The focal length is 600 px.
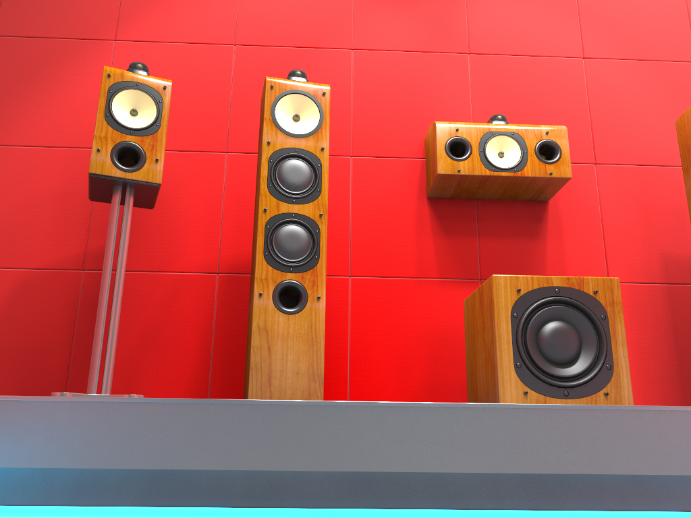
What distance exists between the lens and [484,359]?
171 cm

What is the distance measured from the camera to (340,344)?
220 centimetres

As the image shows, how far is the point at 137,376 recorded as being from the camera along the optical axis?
214 centimetres

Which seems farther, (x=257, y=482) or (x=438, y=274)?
(x=438, y=274)

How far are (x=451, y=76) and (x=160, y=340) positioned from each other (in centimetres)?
159

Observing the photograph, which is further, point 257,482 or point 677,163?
point 677,163

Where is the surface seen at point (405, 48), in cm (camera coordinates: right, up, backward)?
(26, 90, -256)

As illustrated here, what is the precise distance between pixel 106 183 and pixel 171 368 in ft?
2.39

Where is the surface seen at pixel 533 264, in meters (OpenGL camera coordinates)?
(0.73, -0.02, -2.32)

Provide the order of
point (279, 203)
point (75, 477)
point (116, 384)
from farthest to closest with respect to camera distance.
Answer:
1. point (116, 384)
2. point (279, 203)
3. point (75, 477)

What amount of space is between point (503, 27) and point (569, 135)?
570mm

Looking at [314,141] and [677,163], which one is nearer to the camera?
[314,141]

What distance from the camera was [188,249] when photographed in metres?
2.28

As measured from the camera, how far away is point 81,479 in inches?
58.7

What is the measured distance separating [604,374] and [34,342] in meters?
1.90

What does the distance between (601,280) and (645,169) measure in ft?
3.38

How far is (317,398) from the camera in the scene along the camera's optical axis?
1624mm

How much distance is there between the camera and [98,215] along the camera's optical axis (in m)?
2.30

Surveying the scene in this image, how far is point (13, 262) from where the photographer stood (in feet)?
7.33

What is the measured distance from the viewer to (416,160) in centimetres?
242

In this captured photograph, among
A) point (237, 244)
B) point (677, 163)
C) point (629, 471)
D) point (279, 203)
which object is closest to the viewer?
point (629, 471)

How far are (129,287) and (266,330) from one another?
0.83 meters

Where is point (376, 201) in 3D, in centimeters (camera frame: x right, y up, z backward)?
(12, 23, -236)
